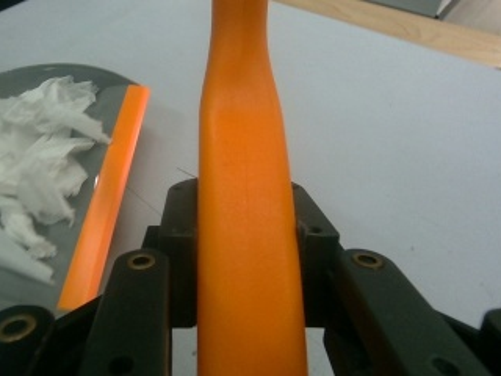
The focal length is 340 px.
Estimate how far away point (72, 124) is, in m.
0.223
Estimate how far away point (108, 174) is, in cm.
20.7
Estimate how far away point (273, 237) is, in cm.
7.8
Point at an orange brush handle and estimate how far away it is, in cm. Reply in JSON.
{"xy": [251, 320], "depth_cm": 7.1}
